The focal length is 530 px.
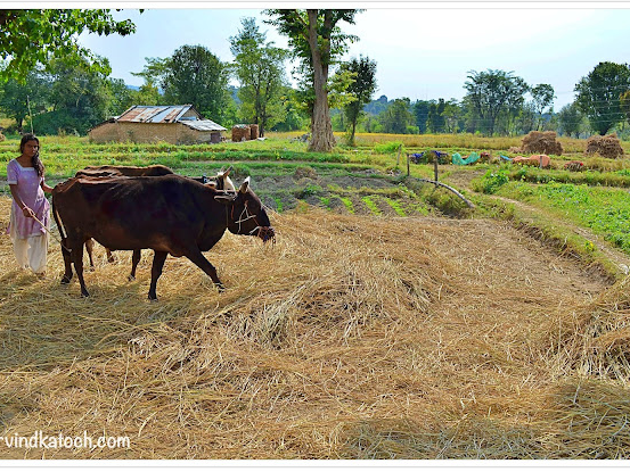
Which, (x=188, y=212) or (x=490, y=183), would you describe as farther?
(x=490, y=183)

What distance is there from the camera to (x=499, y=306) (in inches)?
236

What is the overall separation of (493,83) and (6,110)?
27789 millimetres

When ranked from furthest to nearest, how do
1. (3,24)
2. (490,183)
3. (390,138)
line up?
(390,138) > (490,183) > (3,24)

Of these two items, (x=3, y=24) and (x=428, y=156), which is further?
(x=428, y=156)

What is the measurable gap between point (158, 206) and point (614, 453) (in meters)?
4.35

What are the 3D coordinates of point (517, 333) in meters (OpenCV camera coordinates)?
(1.97, 0.95, 5.15)

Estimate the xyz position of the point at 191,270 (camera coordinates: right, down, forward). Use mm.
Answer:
(-1496, 415, 6352)

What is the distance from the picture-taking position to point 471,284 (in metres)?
6.54

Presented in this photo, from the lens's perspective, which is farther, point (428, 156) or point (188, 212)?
point (428, 156)

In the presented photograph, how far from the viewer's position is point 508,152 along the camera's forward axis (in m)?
25.2

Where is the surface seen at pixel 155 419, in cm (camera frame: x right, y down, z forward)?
(-112, 129, 366)

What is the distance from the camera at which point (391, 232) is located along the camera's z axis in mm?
8632

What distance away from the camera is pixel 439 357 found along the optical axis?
4.62 meters

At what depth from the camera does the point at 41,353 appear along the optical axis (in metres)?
4.51

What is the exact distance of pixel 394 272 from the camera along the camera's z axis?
19.8 ft

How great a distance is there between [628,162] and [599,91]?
12.5 meters

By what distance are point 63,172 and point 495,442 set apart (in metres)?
13.1

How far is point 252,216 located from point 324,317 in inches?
53.2

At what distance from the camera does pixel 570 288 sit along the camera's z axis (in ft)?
23.1

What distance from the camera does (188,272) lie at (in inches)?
247

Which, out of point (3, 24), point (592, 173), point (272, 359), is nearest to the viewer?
point (272, 359)

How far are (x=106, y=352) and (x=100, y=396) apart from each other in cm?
64
